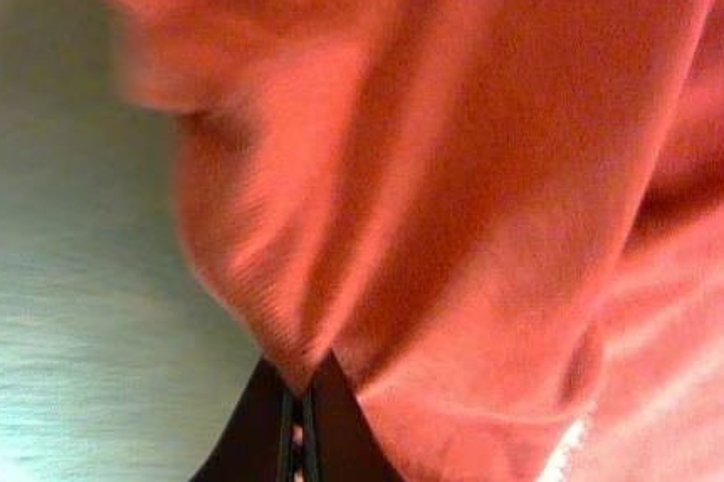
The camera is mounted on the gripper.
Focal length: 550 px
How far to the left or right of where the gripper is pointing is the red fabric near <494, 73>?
Right 3.8 centimetres

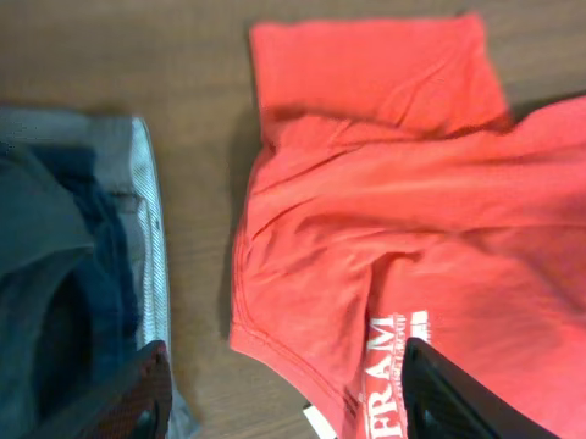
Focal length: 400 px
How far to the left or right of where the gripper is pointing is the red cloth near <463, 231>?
Right 15.3 centimetres

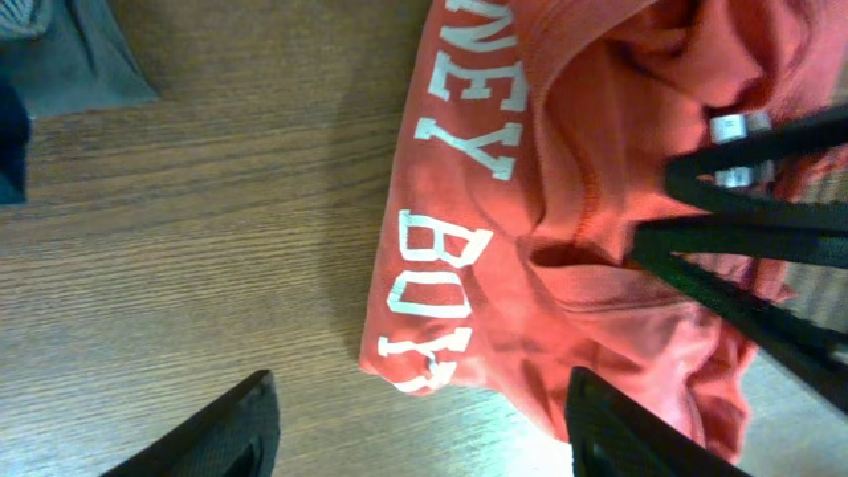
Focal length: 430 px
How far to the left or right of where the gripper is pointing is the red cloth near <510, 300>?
Right 3.6 centimetres

